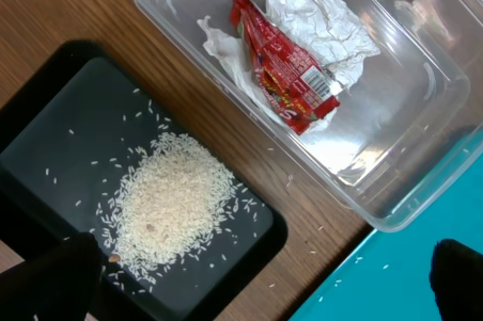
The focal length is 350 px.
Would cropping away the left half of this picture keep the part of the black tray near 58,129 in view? No
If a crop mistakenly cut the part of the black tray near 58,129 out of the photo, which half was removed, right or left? Left
